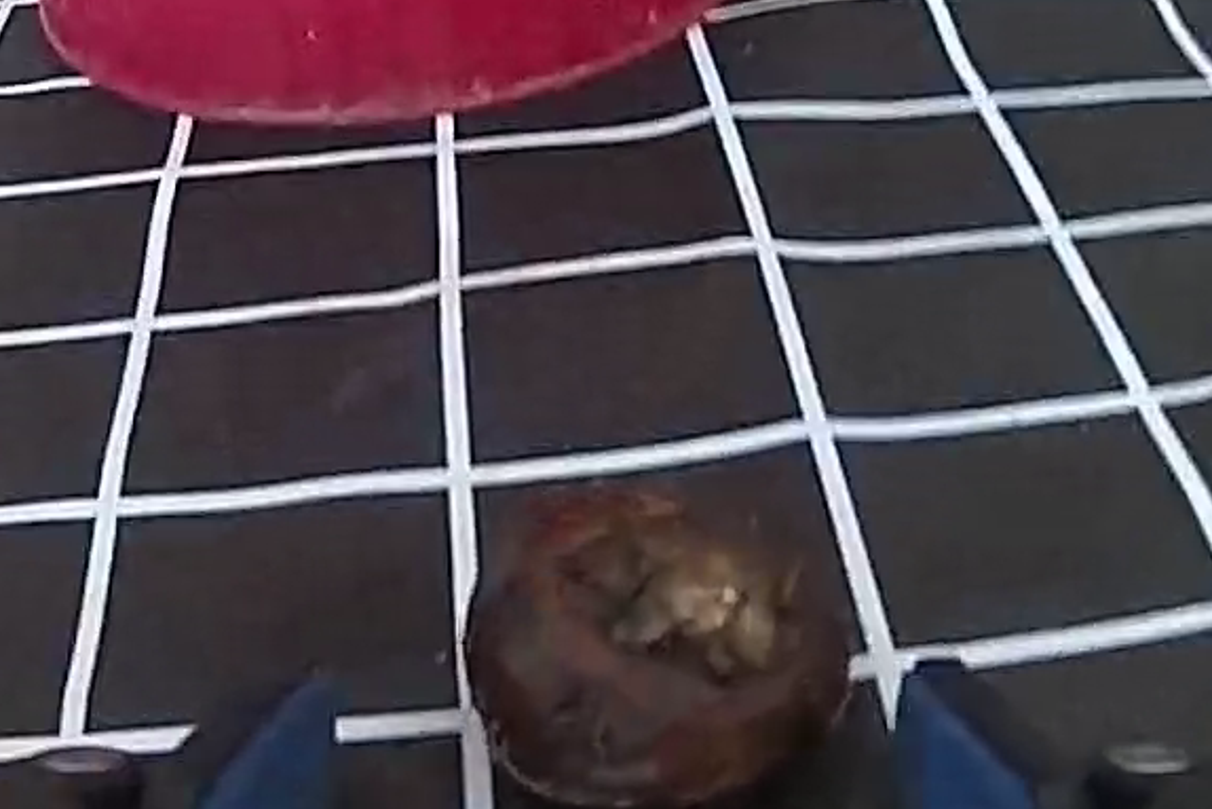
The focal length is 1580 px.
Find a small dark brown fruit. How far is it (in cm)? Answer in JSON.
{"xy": [651, 655], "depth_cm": 14.4}
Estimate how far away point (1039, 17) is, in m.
0.284
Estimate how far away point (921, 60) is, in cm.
27.2
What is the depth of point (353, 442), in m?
0.201
